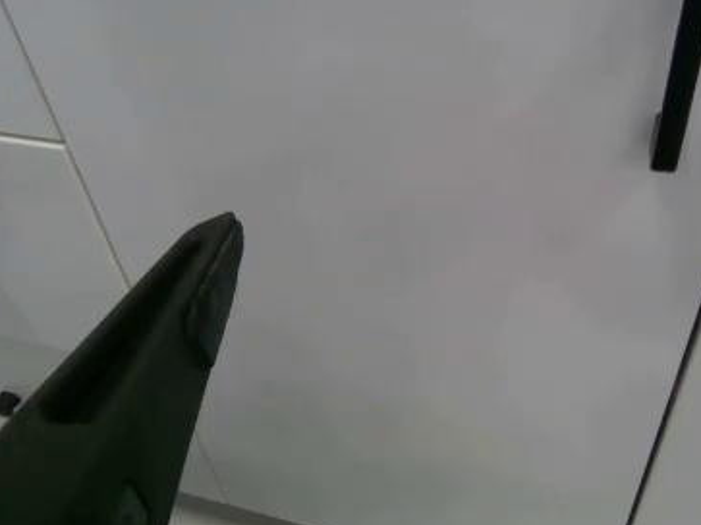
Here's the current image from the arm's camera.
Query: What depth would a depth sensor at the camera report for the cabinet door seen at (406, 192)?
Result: 33.6 centimetres
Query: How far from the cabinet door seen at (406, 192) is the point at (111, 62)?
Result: 17.5 centimetres
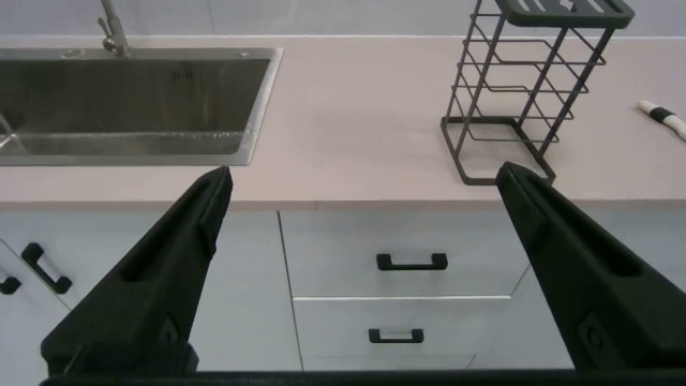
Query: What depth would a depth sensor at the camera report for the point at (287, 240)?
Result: 45.9 centimetres
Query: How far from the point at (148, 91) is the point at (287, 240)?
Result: 51.5 centimetres
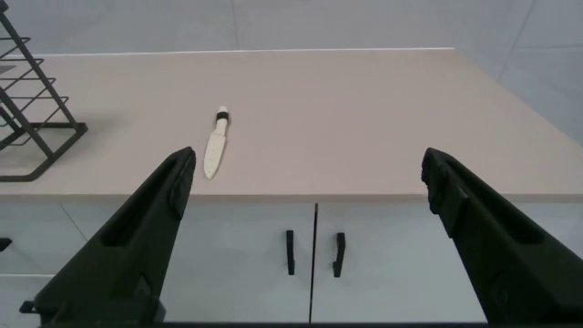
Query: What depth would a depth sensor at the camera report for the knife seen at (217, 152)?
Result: 44.0 centimetres
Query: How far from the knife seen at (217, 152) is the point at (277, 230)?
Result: 14.9 centimetres
